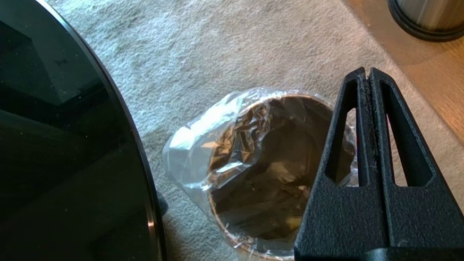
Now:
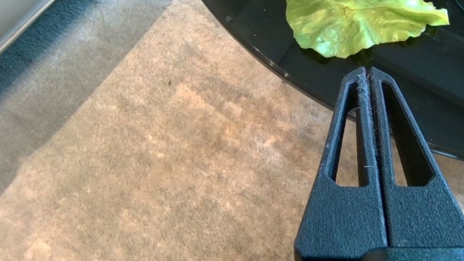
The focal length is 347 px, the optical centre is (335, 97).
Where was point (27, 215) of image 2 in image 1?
out of view
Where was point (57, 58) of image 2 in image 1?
out of view
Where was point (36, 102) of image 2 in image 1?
out of view
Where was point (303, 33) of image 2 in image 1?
out of view
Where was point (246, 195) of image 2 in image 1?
out of view
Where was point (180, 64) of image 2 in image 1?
out of view
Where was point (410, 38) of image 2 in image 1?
out of view
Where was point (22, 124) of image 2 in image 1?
out of view
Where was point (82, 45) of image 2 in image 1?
out of view
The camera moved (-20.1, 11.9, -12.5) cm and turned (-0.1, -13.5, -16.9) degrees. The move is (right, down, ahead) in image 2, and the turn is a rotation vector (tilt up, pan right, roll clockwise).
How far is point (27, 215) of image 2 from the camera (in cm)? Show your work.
Same point in image 1: out of view, so can't triangulate
Estimated depth ≈ 74.4 cm
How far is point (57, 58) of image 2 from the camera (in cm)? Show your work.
Same point in image 1: out of view, so can't triangulate
Estimated depth ≈ 83.7 cm
